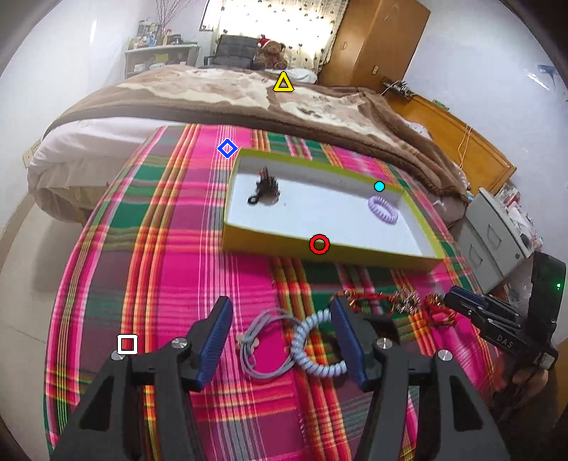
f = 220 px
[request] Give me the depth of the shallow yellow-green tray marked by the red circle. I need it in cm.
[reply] 18.9
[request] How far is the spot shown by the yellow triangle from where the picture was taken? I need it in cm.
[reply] 135.0
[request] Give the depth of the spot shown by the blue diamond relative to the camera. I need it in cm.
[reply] 31.4
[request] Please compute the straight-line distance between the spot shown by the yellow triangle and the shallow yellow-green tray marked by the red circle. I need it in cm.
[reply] 171.4
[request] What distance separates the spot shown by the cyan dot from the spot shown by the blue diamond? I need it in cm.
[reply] 25.1
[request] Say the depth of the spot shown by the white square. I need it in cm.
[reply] 11.5
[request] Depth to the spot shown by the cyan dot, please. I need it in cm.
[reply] 31.9
